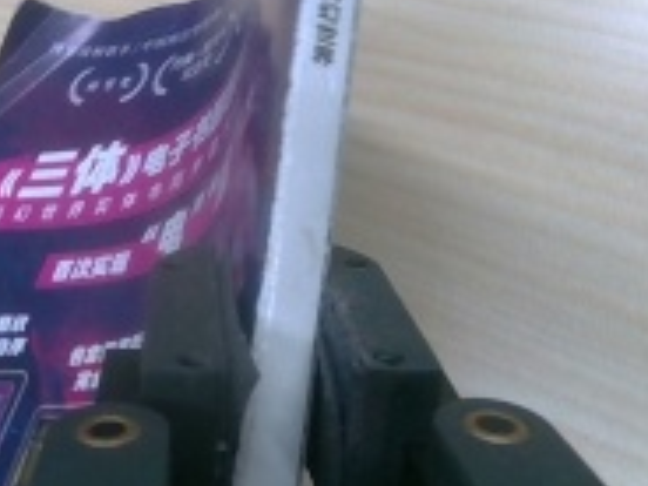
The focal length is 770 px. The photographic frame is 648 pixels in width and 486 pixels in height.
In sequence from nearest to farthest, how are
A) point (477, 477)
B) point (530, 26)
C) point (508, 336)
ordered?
point (477, 477)
point (508, 336)
point (530, 26)

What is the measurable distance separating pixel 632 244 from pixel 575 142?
0.107ft

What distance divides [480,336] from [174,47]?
0.428ft

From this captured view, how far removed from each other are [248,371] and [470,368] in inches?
4.42

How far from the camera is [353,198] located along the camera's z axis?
0.213 m

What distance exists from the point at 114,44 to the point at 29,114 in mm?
38

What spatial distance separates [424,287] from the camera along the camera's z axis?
7.76 inches

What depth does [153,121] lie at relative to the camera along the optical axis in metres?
0.225

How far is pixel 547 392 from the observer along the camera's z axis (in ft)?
0.589

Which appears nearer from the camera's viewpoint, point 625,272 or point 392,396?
point 392,396

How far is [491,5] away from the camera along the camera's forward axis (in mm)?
243

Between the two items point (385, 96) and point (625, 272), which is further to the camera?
point (385, 96)

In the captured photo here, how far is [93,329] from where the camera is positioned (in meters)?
0.190

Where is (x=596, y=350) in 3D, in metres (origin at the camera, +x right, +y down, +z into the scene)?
(0.060, 0.024, 0.183)

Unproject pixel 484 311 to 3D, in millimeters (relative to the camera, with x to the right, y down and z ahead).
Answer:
(37, 16, 192)

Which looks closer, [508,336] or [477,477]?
[477,477]

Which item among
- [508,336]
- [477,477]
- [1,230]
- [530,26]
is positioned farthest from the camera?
[530,26]

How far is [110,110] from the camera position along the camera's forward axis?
0.765 ft

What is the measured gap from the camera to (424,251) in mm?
202

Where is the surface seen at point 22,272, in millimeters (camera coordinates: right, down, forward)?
(-84, 8, 204)

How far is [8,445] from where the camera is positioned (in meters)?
0.178

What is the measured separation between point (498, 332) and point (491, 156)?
0.051 m

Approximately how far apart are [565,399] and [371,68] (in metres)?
0.111
